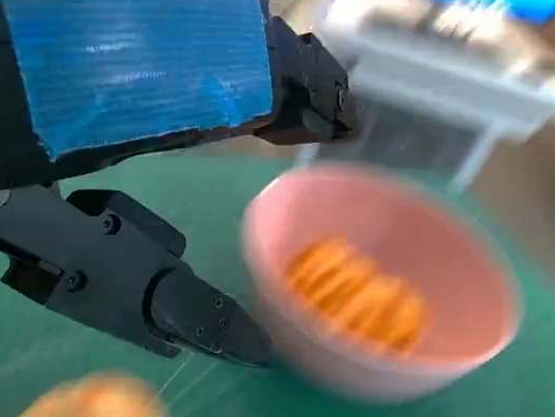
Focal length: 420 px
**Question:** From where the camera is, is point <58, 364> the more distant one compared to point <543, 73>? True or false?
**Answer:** False

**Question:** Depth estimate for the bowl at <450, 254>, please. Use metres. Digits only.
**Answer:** 0.357

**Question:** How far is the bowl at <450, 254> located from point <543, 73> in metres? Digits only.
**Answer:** 1.035

